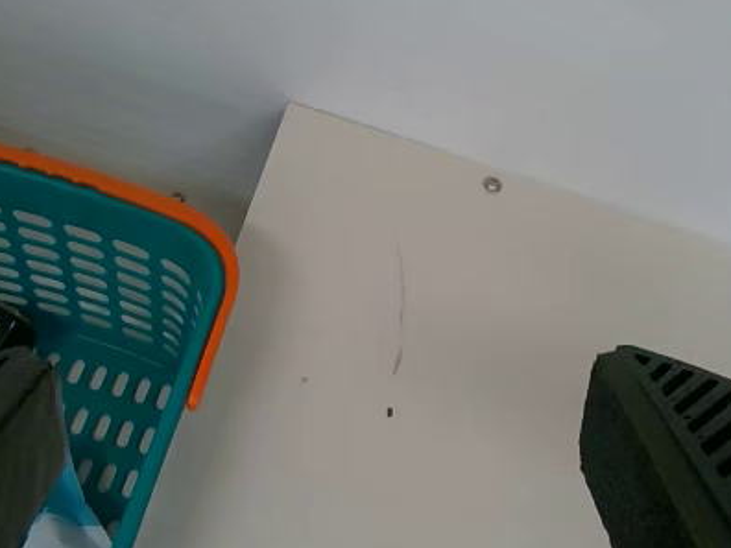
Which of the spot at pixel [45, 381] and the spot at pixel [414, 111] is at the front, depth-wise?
the spot at pixel [45, 381]

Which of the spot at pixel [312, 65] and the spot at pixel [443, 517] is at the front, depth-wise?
the spot at pixel [443, 517]

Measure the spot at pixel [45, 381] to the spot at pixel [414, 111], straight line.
roughly 18.7 in

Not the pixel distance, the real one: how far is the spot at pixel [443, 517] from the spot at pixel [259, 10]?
roughly 14.2 in

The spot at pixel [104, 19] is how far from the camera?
roughly 21.3 in

